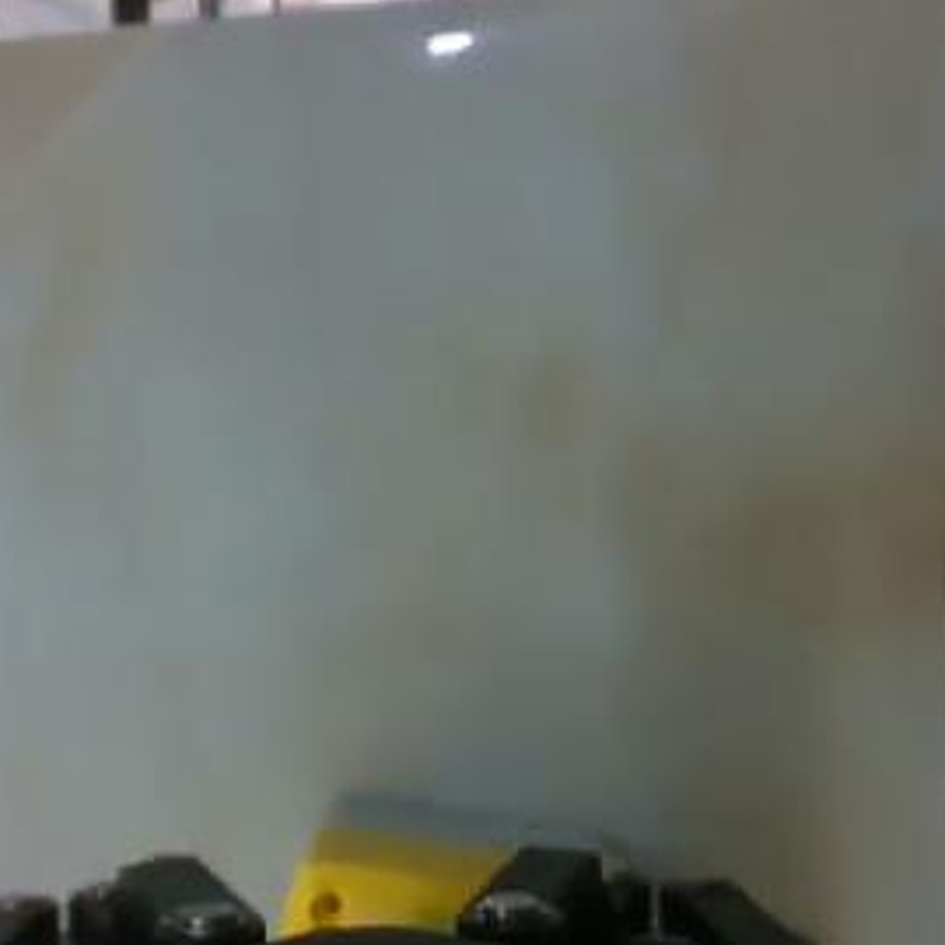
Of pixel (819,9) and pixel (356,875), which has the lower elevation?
It's pixel (819,9).
